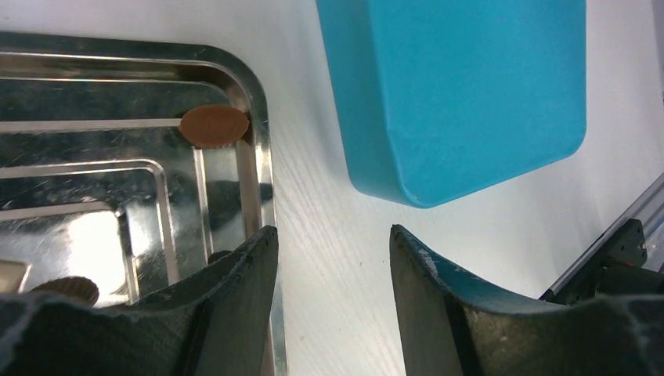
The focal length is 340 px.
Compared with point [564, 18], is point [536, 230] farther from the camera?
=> yes
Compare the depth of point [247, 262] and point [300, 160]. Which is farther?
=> point [300, 160]
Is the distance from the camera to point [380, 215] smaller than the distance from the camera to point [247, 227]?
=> no
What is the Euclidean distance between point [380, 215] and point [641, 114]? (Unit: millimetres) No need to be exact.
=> about 401 mm
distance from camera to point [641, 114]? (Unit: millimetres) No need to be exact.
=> about 424 mm
